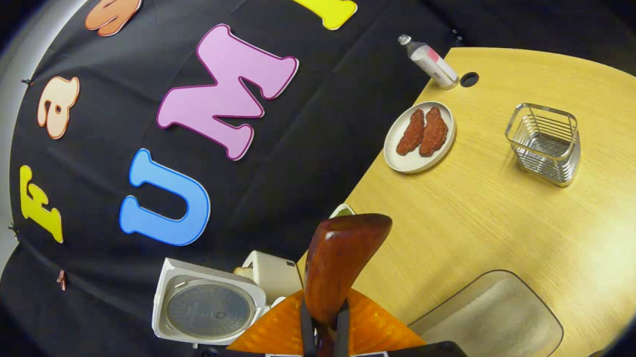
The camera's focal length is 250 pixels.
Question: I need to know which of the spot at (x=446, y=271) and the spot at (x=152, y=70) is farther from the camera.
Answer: the spot at (x=152, y=70)

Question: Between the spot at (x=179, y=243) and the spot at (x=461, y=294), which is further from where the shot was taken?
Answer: the spot at (x=179, y=243)

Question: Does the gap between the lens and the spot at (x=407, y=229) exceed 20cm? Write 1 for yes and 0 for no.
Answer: 1

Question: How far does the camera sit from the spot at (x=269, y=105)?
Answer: 65.6cm

